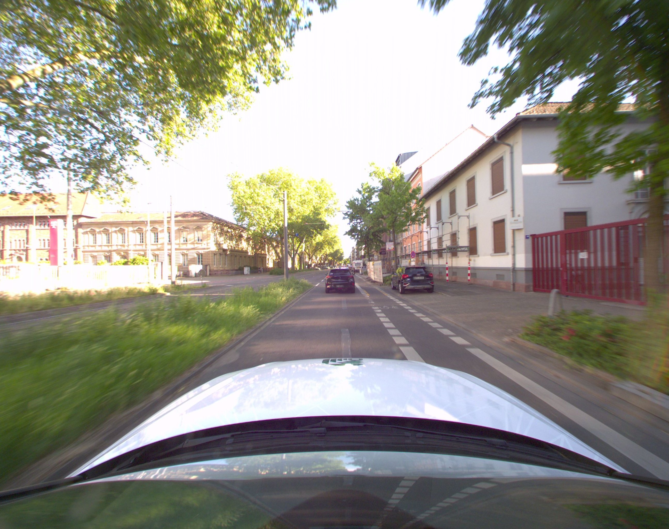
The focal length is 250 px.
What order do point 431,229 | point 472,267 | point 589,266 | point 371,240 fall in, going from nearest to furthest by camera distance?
1. point 589,266
2. point 472,267
3. point 431,229
4. point 371,240

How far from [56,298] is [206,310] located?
9408 millimetres

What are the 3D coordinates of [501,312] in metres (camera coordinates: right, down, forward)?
(4.97, 1.50, 7.66)

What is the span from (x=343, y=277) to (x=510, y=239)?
28.7ft

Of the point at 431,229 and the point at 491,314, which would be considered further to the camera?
the point at 431,229

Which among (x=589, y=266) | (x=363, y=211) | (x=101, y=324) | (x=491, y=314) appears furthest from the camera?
(x=363, y=211)

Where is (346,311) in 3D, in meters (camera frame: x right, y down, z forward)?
(0.24, 1.60, 8.33)

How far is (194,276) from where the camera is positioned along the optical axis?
1597 inches

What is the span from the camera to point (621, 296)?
31.7 ft

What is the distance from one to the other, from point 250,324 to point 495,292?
1137 cm

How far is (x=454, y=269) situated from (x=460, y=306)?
1111 centimetres

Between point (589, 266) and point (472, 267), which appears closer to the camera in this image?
point (589, 266)

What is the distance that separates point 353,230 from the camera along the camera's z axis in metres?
39.3

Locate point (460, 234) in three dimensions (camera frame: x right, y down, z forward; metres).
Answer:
(8.81, -2.05, 18.18)

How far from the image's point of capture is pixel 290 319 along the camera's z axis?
7.20 metres

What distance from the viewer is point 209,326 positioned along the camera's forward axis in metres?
5.45

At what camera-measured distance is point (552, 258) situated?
11.7 metres

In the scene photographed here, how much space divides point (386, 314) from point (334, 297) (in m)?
4.83

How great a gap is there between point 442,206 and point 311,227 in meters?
30.8

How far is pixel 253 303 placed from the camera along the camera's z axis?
8.00 m

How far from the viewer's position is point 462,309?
8395 mm

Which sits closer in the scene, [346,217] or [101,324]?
[101,324]

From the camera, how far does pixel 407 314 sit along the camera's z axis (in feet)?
25.5
